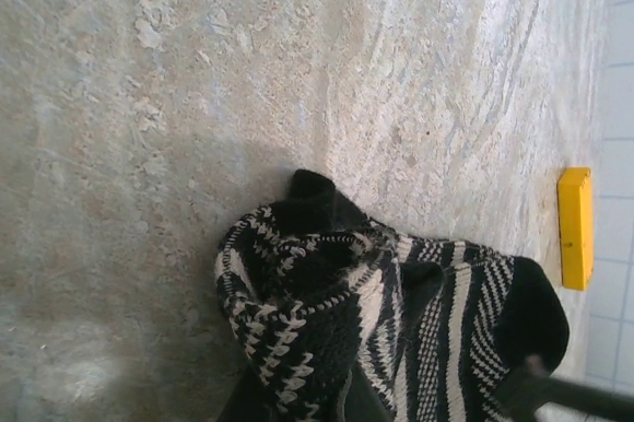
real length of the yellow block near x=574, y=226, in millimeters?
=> 95 mm end to end.
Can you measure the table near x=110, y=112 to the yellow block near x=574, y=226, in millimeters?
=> It's about 330 mm.
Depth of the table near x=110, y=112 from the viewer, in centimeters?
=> It's about 7.9 cm away.
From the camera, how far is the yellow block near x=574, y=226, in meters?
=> About 0.307 m from the camera.
